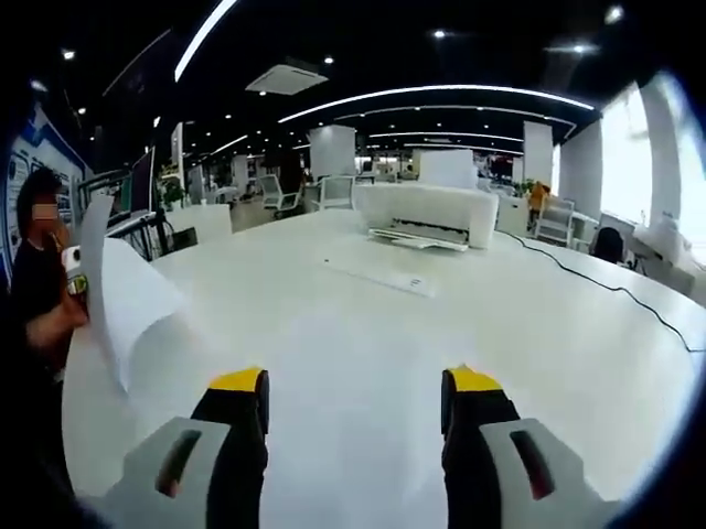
Camera distance of point (322,464)?
1. 2.3 inches
2. 4.8 inches
3. 3.3 inches
4. 6.9 inches
2.
distance from camera to point (273,336)?
1. 10.5 inches
2. 18.0 inches
3. 6.1 inches
4. 3.6 inches
1.
From the camera's point of view, which is nearer: point (536,274) or point (517,120)?
1. point (536,274)
2. point (517,120)
1.
How much farther away does point (367,147) sit than point (544,176)?
1. 75.8 inches
2. 129.5 inches
3. 221.3 inches
4. 44.4 inches
1.
How far do you reckon point (517,120) is from point (290,370)?
1. 686.6 inches
2. 249.8 inches
3. 414.1 inches
2.
Depth estimate for point (290,370), please.
1. 8.5 inches
2. 3.9 inches
3. 18.6 inches
4. 1.8 inches
1.
